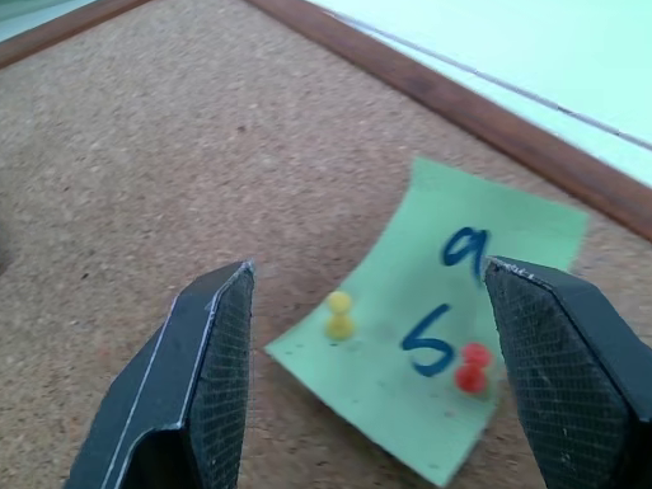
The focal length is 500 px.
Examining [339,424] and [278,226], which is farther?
[278,226]

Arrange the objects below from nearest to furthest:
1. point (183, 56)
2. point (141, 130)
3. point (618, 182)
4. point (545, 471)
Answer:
1. point (545, 471)
2. point (618, 182)
3. point (141, 130)
4. point (183, 56)

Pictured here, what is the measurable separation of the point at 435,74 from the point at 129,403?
0.18m

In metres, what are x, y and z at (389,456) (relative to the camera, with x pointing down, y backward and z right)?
(0.050, -0.118, 0.015)

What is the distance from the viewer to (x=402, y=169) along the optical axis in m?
0.17

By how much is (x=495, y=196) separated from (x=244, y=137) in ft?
0.31

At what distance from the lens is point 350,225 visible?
0.16m

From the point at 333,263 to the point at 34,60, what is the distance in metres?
0.18

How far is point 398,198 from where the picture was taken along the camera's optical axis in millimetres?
166

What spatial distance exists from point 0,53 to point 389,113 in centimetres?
18.3

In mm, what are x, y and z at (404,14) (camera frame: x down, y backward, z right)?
(-106, -232, 36)

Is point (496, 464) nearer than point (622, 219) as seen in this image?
Yes

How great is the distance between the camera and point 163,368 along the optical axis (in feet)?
0.21

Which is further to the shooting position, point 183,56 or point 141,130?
point 183,56

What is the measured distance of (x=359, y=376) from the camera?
128 mm

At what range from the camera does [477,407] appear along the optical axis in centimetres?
12.3

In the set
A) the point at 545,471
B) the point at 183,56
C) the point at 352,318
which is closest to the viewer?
the point at 545,471

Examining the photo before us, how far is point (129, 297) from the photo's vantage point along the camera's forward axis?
14.7 cm

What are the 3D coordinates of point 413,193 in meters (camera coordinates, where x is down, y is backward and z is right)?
(-0.016, -0.158, 0.027)

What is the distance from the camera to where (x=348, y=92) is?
201 millimetres

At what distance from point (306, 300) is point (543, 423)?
7.7 cm

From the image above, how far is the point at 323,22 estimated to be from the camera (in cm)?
22.4
